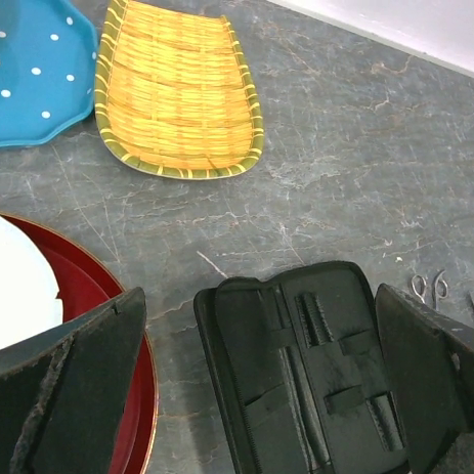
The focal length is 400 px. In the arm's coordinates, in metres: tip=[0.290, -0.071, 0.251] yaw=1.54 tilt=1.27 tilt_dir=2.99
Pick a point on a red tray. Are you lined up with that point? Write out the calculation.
Red tray: pixel (87, 286)
Spot straight below the gripper: (160, 358)
Gap right in the image ~ -0.069 m
Gap up in the image ~ 0.056 m
Image right, in the arm's axes = (cos(yaw), sin(yaw)) = (cos(1.54), sin(1.54)) = (0.031, 1.000)
Image up, in the arm's axes = (-sin(yaw), cos(yaw)) = (-1.000, 0.031)
Move = gap right * image right + gap up * image up = -0.069 * (0.031, 1.000) + 0.056 * (-1.000, 0.031) = (-0.058, -0.067) m
Goal = tip + move = (0.290, -0.071) + (-0.058, -0.067) = (0.232, -0.138) m
Length of the move = sqrt((-0.058)**2 + (-0.067)**2) = 0.089 m
Lined up (within 0.02 m)? 0.089 >= 0.02, so no
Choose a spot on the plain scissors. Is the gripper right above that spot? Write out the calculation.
Plain scissors: pixel (419, 286)
Spot straight below the gripper: (160, 358)
Gap right in the image ~ 0.310 m
Gap up in the image ~ 0.100 m
Image right, in the arm's axes = (cos(yaw), sin(yaw)) = (cos(1.54), sin(1.54)) = (0.031, 1.000)
Image up, in the arm's axes = (-sin(yaw), cos(yaw)) = (-1.000, 0.031)
Move = gap right * image right + gap up * image up = 0.310 * (0.031, 1.000) + 0.100 * (-1.000, 0.031) = (-0.090, 0.313) m
Goal = tip + move = (0.290, -0.071) + (-0.090, 0.313) = (0.200, 0.242) m
Length of the move = sqrt((-0.090)**2 + 0.313**2) = 0.326 m
Lined up (within 0.02 m)? 0.326 >= 0.02, so no
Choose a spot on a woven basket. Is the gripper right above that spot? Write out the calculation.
Woven basket: pixel (178, 112)
Spot straight below the gripper: (160, 358)
Gap right in the image ~ -0.008 m, after correcting for the viewing angle (in raw pixels, the point is right of the landing spot)
Gap up in the image ~ 0.253 m
Image right, in the arm's axes = (cos(yaw), sin(yaw)) = (cos(1.54), sin(1.54)) = (0.031, 1.000)
Image up, in the arm's axes = (-sin(yaw), cos(yaw)) = (-1.000, 0.031)
Move = gap right * image right + gap up * image up = -0.008 * (0.031, 1.000) + 0.253 * (-1.000, 0.031) = (-0.253, 0.000) m
Goal = tip + move = (0.290, -0.071) + (-0.253, 0.000) = (0.037, -0.071) m
Length of the move = sqrt((-0.253)**2 + 0.000**2) = 0.253 m
Lined up (within 0.02 m)? 0.253 >= 0.02, so no
